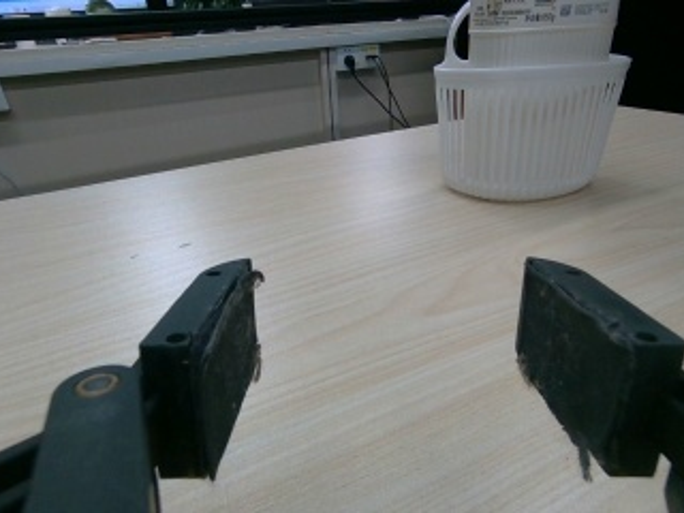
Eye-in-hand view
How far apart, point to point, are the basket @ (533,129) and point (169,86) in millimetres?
1408 millimeters
